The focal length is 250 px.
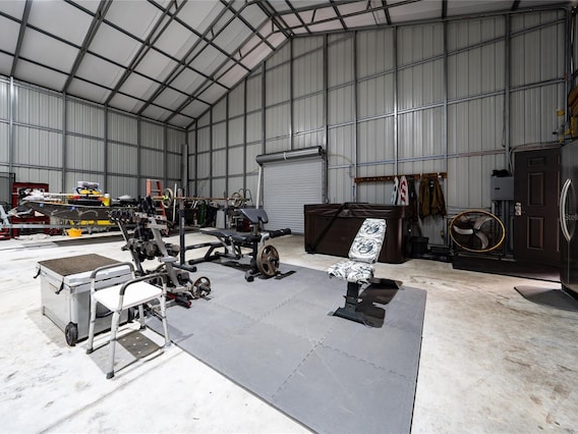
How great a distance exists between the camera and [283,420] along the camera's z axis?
4.64 feet

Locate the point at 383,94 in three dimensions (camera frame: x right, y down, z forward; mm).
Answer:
(2962, -3909, 8029)

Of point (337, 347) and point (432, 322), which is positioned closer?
point (337, 347)

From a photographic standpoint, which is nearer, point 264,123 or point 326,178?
point 326,178

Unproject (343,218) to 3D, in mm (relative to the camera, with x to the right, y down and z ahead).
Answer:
(1299, 38, 6077)

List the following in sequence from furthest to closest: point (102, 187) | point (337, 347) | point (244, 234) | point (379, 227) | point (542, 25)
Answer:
point (102, 187)
point (542, 25)
point (244, 234)
point (379, 227)
point (337, 347)

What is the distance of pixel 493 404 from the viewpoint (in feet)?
5.25

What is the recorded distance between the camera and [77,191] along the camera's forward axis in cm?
757

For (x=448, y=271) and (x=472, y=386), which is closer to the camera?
(x=472, y=386)

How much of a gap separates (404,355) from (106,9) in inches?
420

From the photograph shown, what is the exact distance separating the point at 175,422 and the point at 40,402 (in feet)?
2.97

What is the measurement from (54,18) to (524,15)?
1245cm

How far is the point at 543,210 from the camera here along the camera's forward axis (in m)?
5.25

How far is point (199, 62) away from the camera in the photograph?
9.80 meters

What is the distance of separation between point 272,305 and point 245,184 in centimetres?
900

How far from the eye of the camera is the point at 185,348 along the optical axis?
2.06 metres

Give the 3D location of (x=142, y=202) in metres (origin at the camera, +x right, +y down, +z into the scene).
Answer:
(-1.95, -0.20, 3.14)

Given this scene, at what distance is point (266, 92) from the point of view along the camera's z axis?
35.3ft

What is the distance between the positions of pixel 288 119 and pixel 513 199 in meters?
7.49

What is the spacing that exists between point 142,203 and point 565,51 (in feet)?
29.5

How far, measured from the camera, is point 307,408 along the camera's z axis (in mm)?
1504

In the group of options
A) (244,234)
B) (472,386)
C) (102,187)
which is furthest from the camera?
(102,187)

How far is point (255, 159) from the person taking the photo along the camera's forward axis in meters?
10.8
